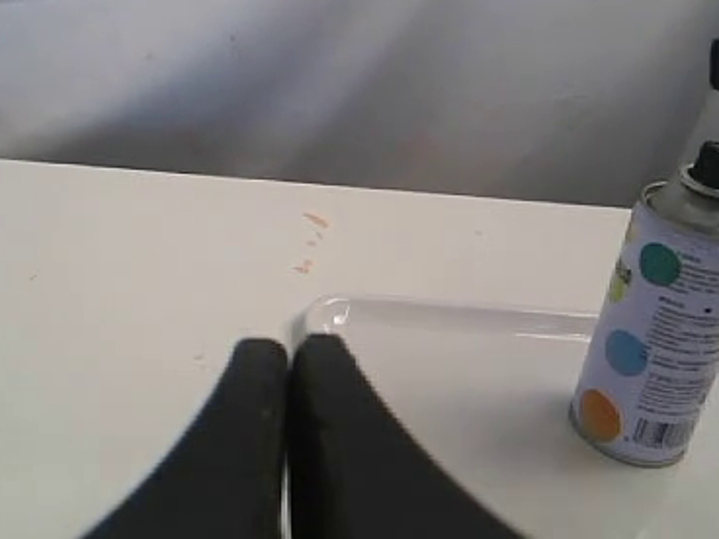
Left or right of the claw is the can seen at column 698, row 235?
Right

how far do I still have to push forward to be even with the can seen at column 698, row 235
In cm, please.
31.8 centimeters

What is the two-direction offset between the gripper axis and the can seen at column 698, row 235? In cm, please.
Right by 19.3 centimeters, down by 10.9 centimeters

